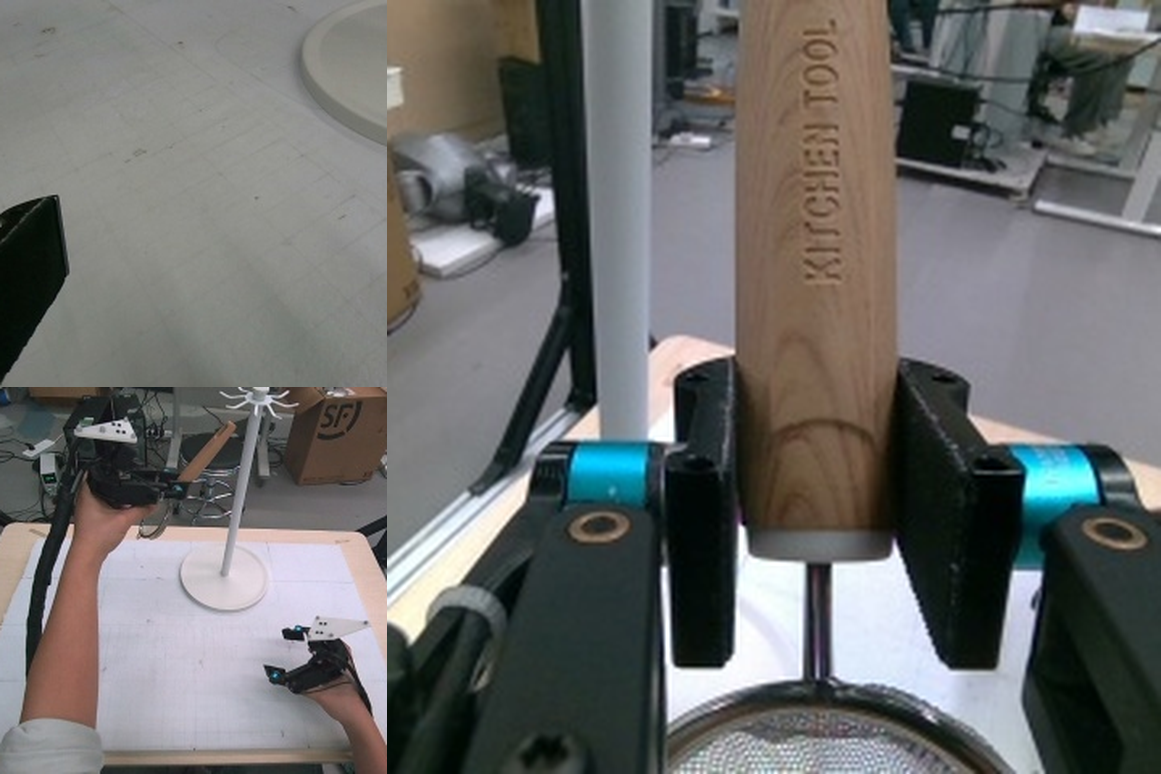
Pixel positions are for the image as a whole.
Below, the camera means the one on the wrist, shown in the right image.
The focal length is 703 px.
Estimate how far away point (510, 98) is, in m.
2.85
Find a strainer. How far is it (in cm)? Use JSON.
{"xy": [814, 256], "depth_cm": 9.3}
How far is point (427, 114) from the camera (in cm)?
292.2
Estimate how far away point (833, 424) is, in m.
0.09
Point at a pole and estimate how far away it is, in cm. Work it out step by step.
Position in the image: (614, 227)
Edge pixels: (592, 220), (650, 220)
Size in pixels = 650 - 592 = 58 px
True size ~ 1.7 cm
Depth = focal length * true size / size in pixels = 703 * 1.7 / 58 = 20.6 cm
